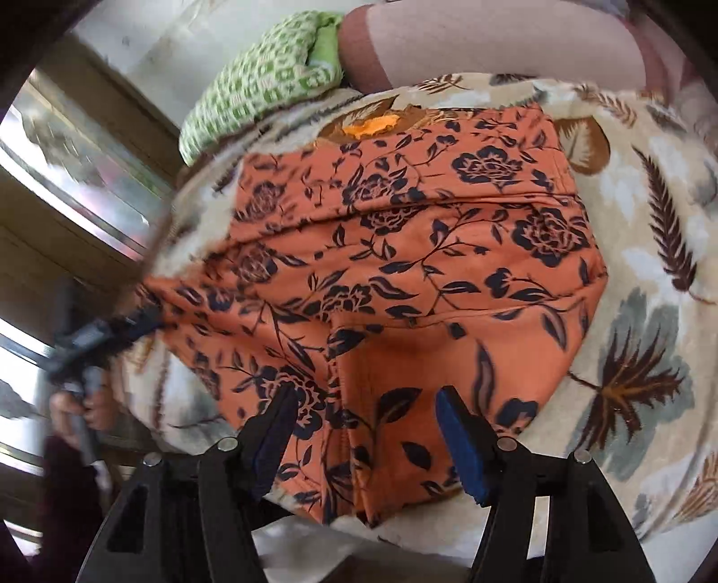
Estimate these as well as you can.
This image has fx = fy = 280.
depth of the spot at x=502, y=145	24 centimetres
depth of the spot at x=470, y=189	23 centimetres
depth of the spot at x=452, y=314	19 centimetres
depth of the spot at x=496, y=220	22 centimetres
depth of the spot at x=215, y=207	46 centimetres
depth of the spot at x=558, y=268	18 centimetres
